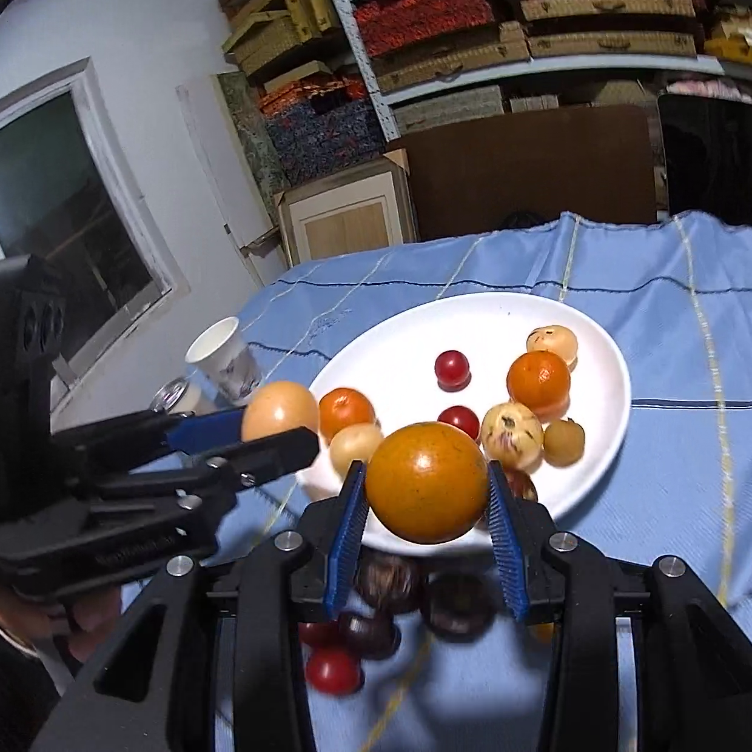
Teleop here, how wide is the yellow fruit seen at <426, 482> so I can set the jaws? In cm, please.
3.5
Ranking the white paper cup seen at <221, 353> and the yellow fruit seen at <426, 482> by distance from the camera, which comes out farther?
white paper cup
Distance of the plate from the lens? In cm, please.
35.3
